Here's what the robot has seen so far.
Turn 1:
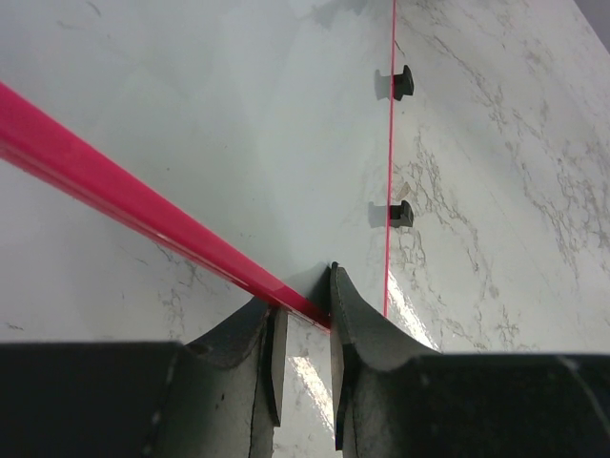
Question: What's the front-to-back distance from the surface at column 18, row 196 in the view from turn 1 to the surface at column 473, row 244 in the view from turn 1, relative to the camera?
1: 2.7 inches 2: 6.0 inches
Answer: 2

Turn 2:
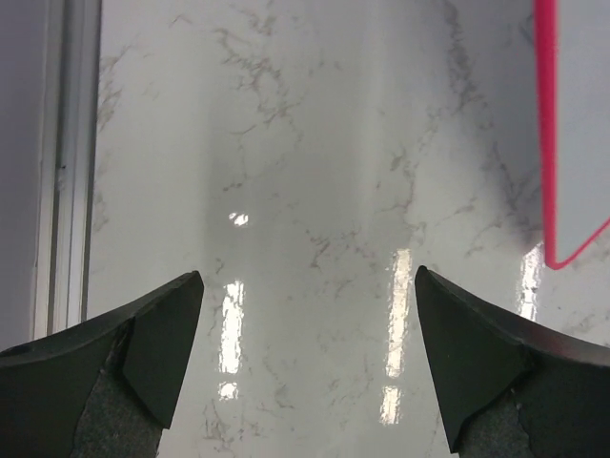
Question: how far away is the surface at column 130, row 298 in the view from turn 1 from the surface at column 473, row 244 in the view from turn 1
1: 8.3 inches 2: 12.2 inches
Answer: 2

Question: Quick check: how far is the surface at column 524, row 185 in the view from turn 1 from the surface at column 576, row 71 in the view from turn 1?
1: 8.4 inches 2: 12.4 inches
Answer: 2

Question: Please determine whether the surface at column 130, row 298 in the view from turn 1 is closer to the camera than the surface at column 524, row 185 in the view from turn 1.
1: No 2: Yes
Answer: 2

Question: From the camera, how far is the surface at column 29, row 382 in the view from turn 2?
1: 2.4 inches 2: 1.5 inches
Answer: 1

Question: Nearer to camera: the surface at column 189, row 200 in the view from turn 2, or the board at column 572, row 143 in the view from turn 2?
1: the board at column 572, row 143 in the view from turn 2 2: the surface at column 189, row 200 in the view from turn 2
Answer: 1

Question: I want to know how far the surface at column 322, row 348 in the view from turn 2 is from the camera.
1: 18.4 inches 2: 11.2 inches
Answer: 2

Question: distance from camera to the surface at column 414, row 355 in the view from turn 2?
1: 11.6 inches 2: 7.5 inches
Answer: 1

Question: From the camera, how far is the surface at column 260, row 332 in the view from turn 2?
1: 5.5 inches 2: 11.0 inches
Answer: 2

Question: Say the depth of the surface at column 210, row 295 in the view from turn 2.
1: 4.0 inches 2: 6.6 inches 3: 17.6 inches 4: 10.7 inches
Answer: 4

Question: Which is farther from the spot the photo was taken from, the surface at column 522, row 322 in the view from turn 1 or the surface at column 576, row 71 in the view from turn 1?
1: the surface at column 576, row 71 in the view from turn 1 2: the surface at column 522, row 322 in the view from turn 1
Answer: 1

